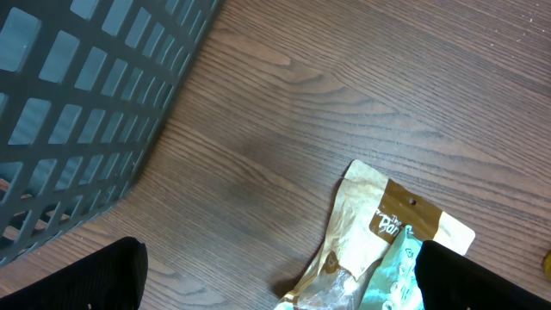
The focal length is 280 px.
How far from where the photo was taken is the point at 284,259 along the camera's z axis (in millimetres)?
323

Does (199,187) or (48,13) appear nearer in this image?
(48,13)

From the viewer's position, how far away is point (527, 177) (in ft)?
0.98

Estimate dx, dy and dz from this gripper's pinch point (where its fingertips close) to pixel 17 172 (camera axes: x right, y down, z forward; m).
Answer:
(-0.136, -0.025, 0.051)

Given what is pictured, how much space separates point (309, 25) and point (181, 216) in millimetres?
267

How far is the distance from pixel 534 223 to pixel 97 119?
426mm

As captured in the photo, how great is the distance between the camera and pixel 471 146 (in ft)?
0.99

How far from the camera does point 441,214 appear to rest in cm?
30.6

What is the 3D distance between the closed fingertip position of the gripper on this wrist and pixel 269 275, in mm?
253

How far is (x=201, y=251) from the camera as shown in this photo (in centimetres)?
33.2

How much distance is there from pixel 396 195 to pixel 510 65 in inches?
7.29

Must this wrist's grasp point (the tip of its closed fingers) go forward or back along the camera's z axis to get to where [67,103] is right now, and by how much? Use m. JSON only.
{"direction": "forward", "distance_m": 0.062}

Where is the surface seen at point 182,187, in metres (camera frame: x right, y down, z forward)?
(-0.112, 0.037, 0.332)

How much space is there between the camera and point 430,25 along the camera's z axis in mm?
304

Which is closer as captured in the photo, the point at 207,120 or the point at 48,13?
the point at 48,13

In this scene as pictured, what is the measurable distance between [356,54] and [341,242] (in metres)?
0.21

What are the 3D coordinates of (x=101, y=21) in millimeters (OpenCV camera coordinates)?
(-96, -74, 152)

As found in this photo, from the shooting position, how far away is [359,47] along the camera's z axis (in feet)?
1.02

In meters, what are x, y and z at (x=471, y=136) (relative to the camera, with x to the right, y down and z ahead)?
(0.213, -0.021, 0.302)

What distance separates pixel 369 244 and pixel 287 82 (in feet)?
0.64

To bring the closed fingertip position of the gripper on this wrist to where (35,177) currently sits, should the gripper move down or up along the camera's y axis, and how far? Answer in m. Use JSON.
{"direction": "up", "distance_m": 0.021}

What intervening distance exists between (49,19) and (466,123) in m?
0.36

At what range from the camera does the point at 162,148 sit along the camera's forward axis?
0.33 meters

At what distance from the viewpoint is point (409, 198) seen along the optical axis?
30.5 cm
